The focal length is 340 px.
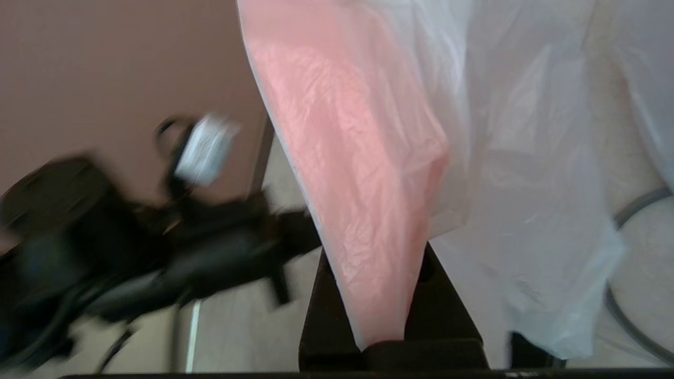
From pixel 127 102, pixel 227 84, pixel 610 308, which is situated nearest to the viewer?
pixel 610 308

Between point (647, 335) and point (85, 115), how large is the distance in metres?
0.91

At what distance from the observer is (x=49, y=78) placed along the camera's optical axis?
1.672ft

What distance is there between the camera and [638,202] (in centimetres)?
46.9

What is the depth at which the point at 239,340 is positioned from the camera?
888mm

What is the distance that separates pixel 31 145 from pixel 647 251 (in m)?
0.91

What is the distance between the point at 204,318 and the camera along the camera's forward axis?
981mm

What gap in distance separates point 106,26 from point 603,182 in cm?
81.6

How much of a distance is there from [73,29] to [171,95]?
175mm

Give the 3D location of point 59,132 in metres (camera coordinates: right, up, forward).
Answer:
(-0.447, 0.092, 0.534)

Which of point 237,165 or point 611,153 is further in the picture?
point 237,165

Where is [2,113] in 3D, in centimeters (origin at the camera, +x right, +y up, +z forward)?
(-48.1, 11.0, 47.9)

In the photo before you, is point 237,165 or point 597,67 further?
point 237,165

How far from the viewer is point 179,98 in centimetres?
67.1

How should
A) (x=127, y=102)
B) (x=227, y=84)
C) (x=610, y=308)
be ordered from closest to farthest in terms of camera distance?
(x=610, y=308) < (x=127, y=102) < (x=227, y=84)

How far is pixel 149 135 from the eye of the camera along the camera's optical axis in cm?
64.7

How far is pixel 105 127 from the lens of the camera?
22.97 inches

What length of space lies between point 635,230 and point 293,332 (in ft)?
2.20

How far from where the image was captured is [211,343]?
0.95 metres

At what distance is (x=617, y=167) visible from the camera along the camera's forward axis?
486mm

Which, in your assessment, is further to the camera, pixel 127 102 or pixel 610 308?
pixel 127 102

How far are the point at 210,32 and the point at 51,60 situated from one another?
277 mm

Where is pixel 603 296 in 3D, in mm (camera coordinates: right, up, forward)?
(381, -153, 480)
